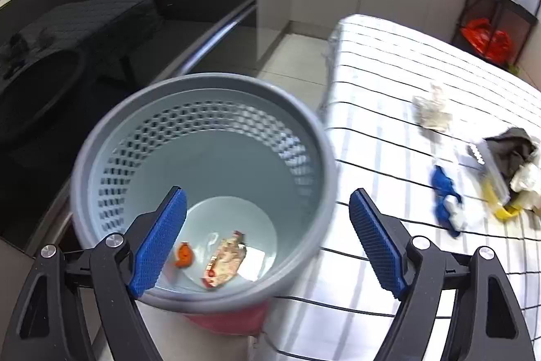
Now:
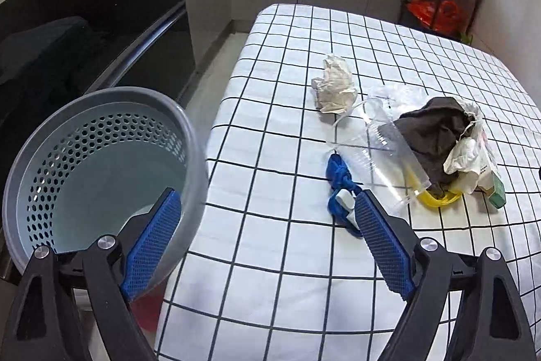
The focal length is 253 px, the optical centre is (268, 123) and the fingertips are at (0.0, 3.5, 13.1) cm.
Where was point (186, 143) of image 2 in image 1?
[318, 140]
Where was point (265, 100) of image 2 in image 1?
[373, 109]
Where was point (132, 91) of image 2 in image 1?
[239, 79]
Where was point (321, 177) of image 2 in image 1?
[428, 185]
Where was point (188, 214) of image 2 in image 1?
[329, 211]
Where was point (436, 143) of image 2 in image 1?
[508, 165]
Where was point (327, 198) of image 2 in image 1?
[434, 204]
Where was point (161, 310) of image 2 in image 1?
[289, 307]
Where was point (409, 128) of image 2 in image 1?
[494, 150]
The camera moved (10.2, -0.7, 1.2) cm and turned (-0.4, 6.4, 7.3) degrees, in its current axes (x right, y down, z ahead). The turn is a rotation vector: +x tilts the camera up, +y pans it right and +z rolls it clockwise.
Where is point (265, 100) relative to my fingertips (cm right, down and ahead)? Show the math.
Same point in image 1: (373, 109)
Lens distortion: too large to triangulate
Depth ~ 30.8 cm
Right of the camera = (x - centre x) * depth / focal length = (265 - 268) * 30.8 / 253 = -0.4 cm
Down from the camera = (y - centre y) * depth / focal length = (100 - 123) * 30.8 / 253 = -2.8 cm
Offset = (right, down, depth) - fingertips = (-0.4, -2.8, 30.8) - (0.0, 3.5, 13.1) = (-0.4, -6.3, 17.7) cm
Would closing now pinch that exact spot? no
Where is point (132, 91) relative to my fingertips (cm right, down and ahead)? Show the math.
Same point in image 1: (239, 79)
Lens distortion: too large to triangulate
Depth ~ 28.2 cm
Right of the camera ~ -17.0 cm
Down from the camera ~ -4.1 cm
Offset = (right, down, depth) - fingertips = (-17.0, -4.1, 28.2) - (0.0, 3.5, 13.1) = (-17.0, -7.6, 15.1) cm
Would closing now pinch that exact spot? no
